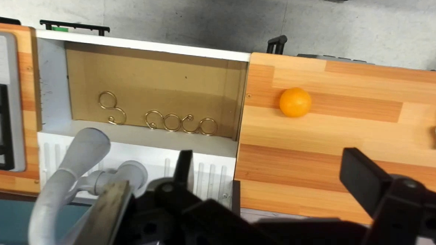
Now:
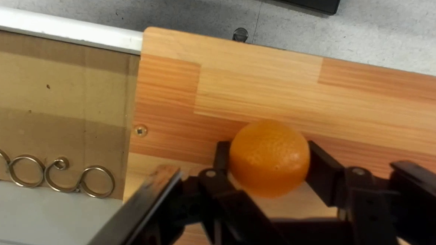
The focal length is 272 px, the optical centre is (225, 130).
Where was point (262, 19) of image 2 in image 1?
[290, 8]
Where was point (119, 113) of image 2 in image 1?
[220, 89]
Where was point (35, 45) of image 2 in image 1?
[177, 55]
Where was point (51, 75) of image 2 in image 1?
[186, 70]
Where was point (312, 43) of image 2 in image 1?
[330, 24]
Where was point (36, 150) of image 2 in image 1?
[177, 111]
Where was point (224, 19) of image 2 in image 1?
[256, 9]
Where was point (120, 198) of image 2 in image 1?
[220, 135]
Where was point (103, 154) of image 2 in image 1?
[212, 111]
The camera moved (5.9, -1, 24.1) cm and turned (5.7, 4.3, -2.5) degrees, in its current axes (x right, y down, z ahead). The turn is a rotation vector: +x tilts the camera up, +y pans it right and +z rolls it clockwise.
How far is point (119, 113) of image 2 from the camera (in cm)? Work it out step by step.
Match in image 1: (220, 89)
Lens distortion: small
Without the rotation = (220, 89) rotated by (-5.7, -4.3, 2.5) degrees = (201, 116)
Shift in x = 201 − 119 = 82 px
Pixels from centre = 201 − 225 = -24 px
Depth = (focal length × move right − pixels from centre × move ahead) ÷ shift = (272 × 5.9 − (-24) × 24.1) ÷ 82 = (1604.8 − (-578.4)) ÷ 82 = 2183.2 ÷ 82 = 26.6 cm
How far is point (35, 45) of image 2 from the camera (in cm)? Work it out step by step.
Match in image 1: (177, 55)
Lens distortion: small
Without the rotation = (177, 55) rotated by (-5.7, -4.3, 2.5) degrees = (160, 80)
Shift in x = 160 − 35 = 125 px
Pixels from centre = 160 − 225 = -65 px
Depth = (focal length × move right − pixels from centre × move ahead) ÷ shift = (272 × 5.9 − (-65) × 24.1) ÷ 125 = (1604.8 − (-1566.5)) ÷ 125 = 3171.3 ÷ 125 = 25.4 cm
